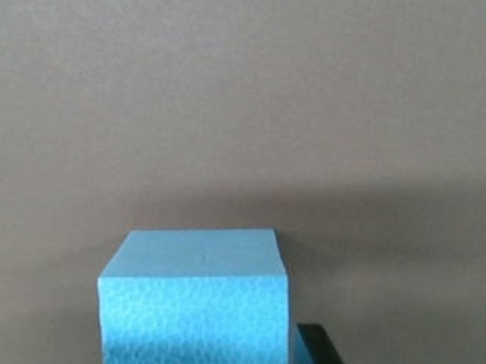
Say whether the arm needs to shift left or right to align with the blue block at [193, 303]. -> right
